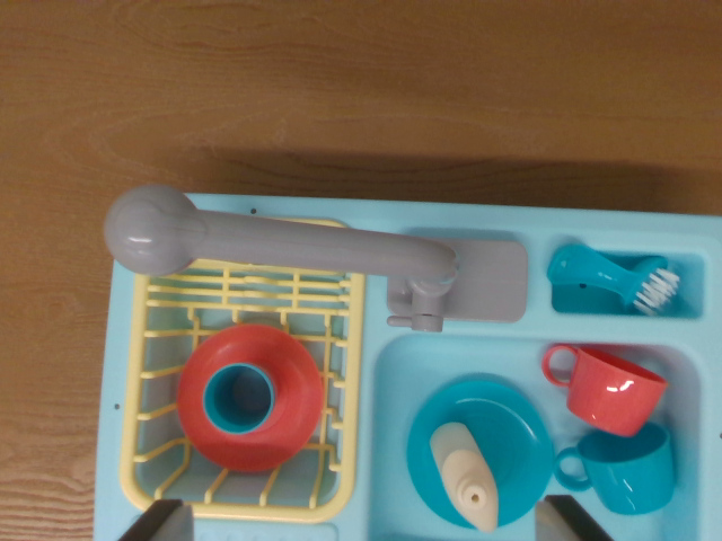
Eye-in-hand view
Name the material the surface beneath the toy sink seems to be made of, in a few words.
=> Brown wood
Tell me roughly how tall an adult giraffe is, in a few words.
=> About 5 metres
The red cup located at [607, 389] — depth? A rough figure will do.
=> 435 mm
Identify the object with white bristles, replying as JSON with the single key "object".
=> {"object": "brush"}
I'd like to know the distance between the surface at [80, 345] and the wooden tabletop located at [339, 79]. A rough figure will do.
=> 286 mm
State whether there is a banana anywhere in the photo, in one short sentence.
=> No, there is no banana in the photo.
